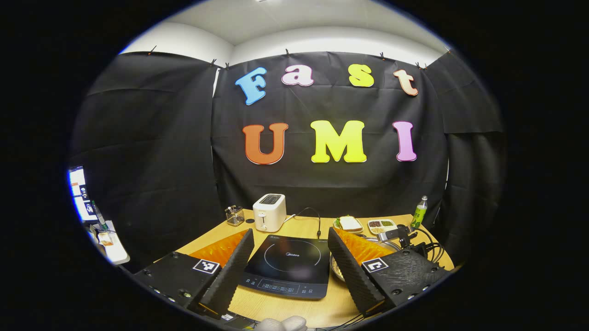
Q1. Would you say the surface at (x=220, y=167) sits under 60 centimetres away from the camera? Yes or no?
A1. no

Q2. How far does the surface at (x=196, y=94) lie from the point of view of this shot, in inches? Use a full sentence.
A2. The camera is separated from the surface at (x=196, y=94) by 27.5 inches.

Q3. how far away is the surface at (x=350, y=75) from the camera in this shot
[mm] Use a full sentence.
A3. The distance from the camera to the surface at (x=350, y=75) is 786 millimetres.

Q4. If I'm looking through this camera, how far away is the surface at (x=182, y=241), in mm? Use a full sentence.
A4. The estimated depth of the surface at (x=182, y=241) from the camera is 618 millimetres.

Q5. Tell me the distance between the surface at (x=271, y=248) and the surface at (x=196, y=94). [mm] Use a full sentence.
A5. The vector from the surface at (x=271, y=248) to the surface at (x=196, y=94) has a length of 1079 millimetres.

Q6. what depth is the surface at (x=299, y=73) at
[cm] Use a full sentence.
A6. The distance from the camera to the surface at (x=299, y=73) is 84.7 centimetres.

